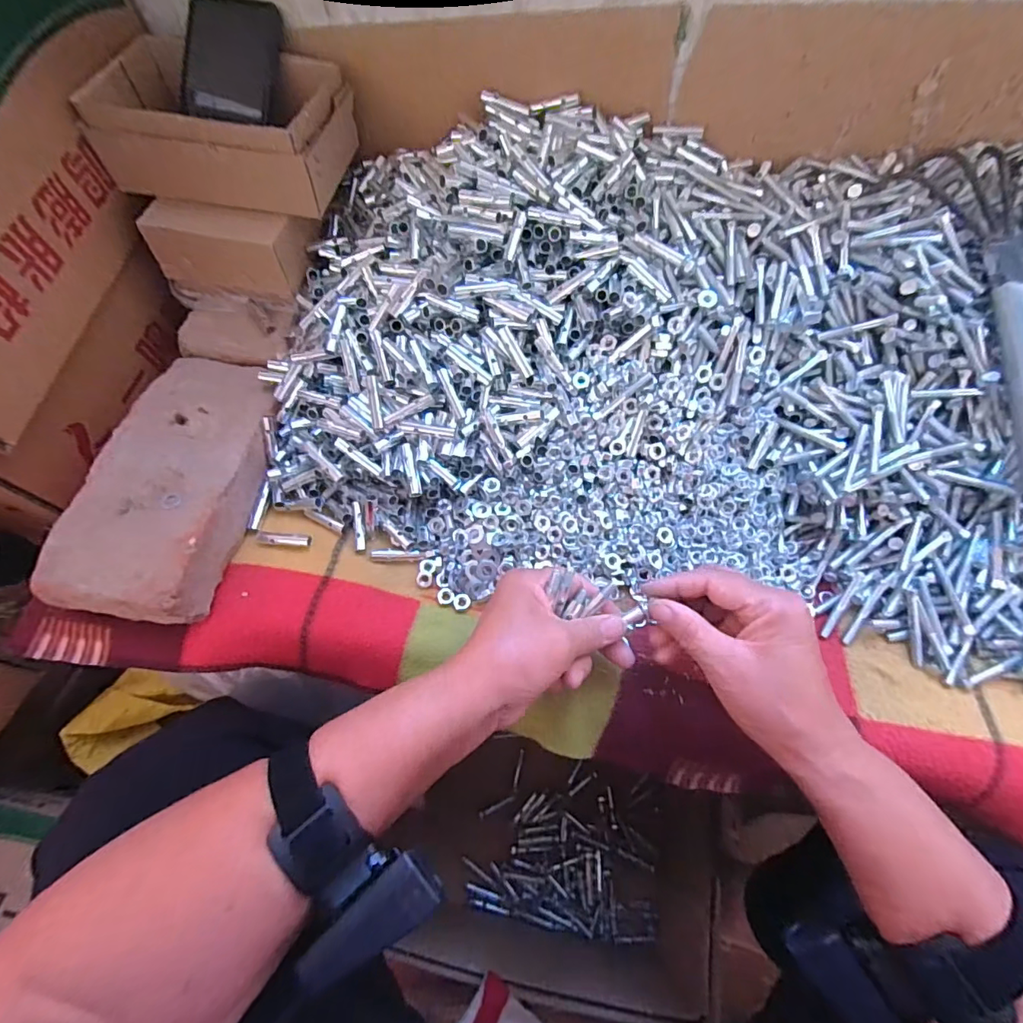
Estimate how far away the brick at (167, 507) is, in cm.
40.7
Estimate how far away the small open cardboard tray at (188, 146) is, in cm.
42.7
